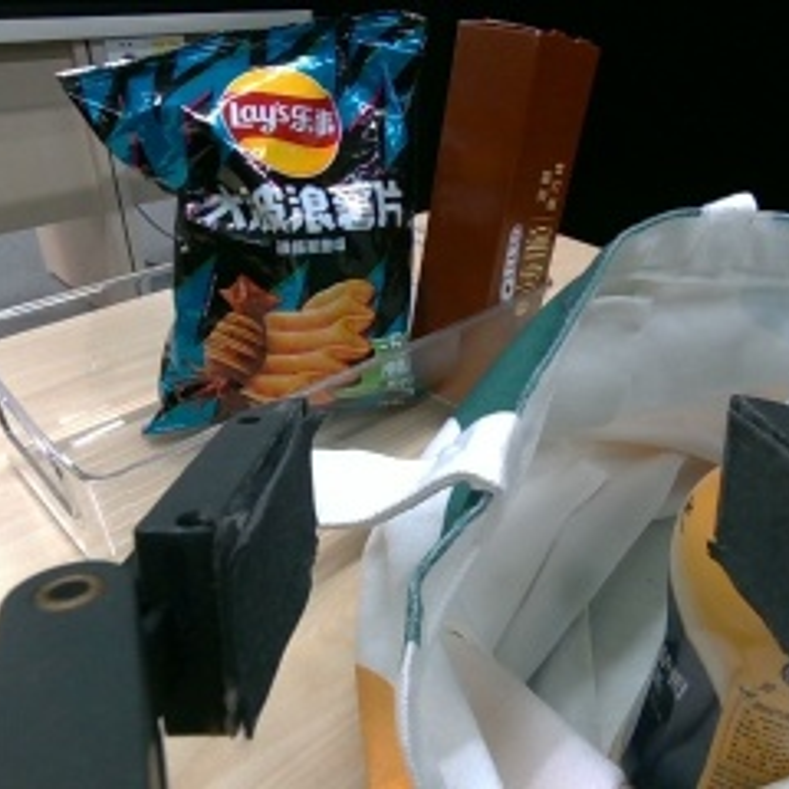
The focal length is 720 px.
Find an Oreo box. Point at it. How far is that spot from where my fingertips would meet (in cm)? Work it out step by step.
Where the fingertips would meet: pixel (520, 442), depth ≈ 11.4 cm
Oreo box: pixel (498, 175), depth ≈ 34.1 cm
Forward = object depth − fingertip depth = 34.1 − 11.4 = 22.7 cm
Right of the fingertips ≈ 0.9 cm
Down from the fingertips ≈ -11.2 cm
Straight-line distance = √(forward² + right² + down²) = √(22.7² + 0.9² + (-11.2)²) = 25.3 cm
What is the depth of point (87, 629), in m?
0.060
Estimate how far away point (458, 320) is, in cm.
37.8
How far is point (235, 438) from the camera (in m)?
0.088
